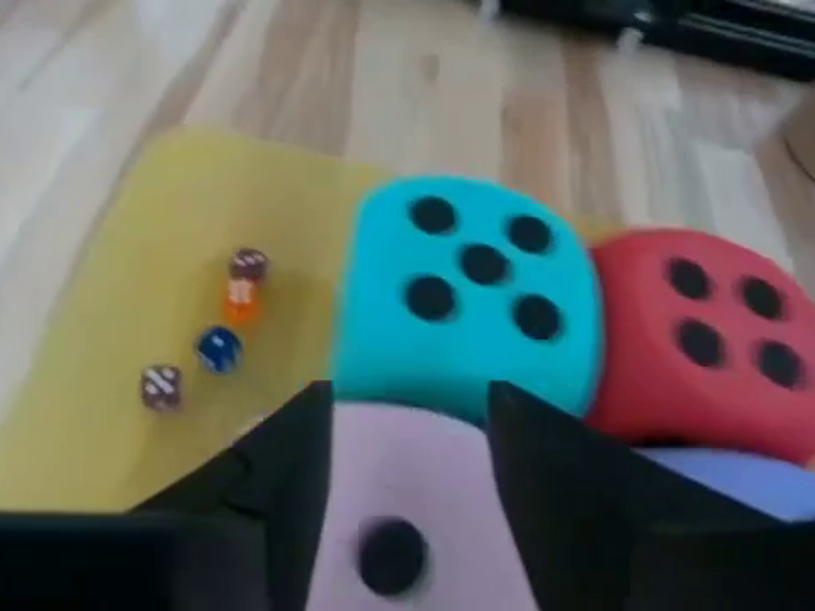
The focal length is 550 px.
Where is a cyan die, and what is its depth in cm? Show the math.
Location: (476, 323)
Edges: (345, 280), (601, 320)
Apparent span = sqrt((601 - 345)^2 + (320 - 280)^2) = 259 px
Physical span: about 7.9 cm
Depth = focal length * physical span / apparent span = 550 * 7.9 / 259 = 16.8 cm
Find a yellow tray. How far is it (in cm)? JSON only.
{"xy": [155, 238], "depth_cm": 25.5}
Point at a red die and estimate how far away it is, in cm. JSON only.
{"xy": [713, 347], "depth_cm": 16.7}
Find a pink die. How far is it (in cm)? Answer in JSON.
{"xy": [399, 508], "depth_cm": 12.7}
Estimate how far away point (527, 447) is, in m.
0.084
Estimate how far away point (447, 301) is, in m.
0.161
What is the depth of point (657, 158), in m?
0.347
